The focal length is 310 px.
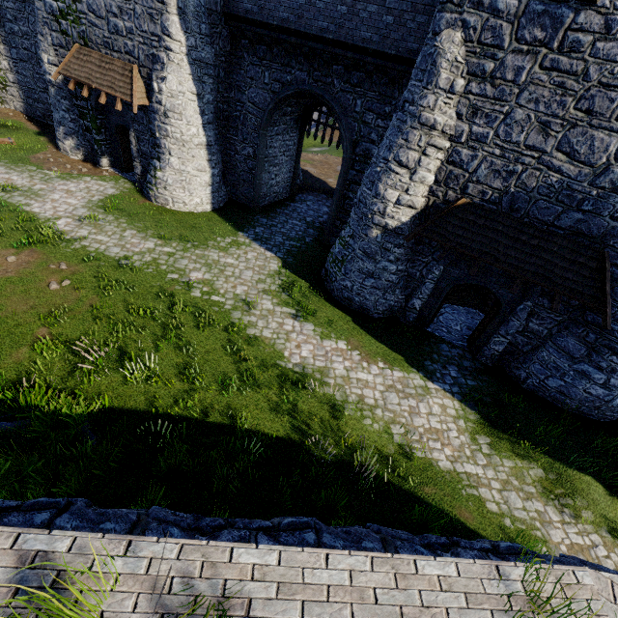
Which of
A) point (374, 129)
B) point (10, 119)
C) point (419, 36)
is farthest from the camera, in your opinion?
point (10, 119)

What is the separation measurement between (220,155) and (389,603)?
1929 centimetres

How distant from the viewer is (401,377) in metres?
10.7

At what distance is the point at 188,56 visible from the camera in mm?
13266

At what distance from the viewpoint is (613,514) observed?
8.18 metres

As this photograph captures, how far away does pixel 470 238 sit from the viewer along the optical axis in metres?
9.96

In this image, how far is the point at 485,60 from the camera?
27.4 ft

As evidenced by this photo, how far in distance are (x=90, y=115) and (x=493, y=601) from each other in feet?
79.2

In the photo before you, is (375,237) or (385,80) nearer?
(375,237)

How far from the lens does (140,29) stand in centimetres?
1315

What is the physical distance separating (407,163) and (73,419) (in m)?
11.5

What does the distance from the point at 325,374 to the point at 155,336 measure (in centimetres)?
563

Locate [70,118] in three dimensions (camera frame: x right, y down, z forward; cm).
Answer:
(-1382, -1107, 1794)

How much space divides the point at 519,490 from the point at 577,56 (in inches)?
438

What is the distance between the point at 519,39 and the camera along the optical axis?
785 cm

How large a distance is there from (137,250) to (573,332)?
1663 centimetres

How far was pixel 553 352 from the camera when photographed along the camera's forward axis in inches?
418

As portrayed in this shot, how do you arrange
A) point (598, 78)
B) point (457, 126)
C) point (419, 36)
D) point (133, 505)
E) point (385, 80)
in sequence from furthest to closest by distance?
point (385, 80), point (419, 36), point (457, 126), point (598, 78), point (133, 505)

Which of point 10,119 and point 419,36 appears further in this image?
point 10,119

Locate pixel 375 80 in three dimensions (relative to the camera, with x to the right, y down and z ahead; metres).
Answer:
(2.69, -9.30, 12.59)

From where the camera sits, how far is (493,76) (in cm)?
841

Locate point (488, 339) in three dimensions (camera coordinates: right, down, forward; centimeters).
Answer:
(697, 118, 1202)

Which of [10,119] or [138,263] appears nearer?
[138,263]
